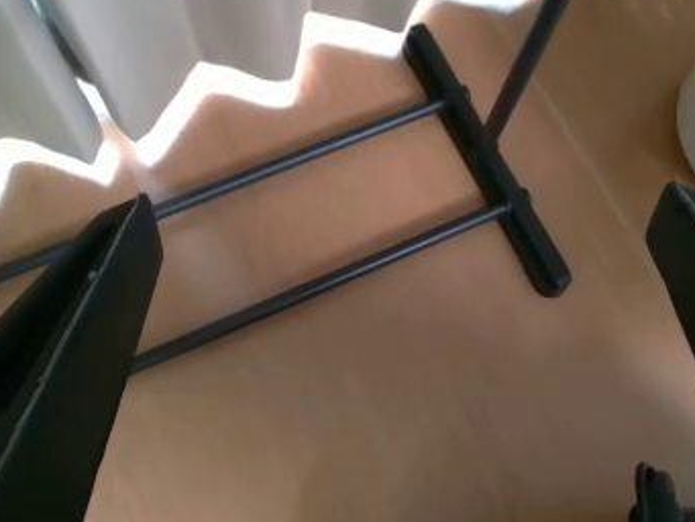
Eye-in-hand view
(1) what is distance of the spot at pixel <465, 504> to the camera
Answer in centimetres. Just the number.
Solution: 74.2
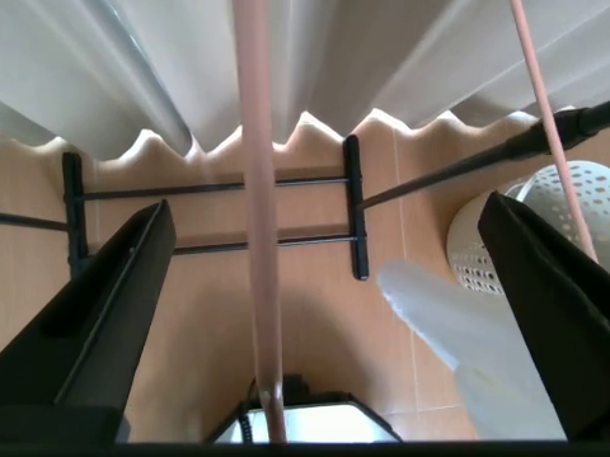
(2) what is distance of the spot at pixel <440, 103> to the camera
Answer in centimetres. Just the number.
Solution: 98.8
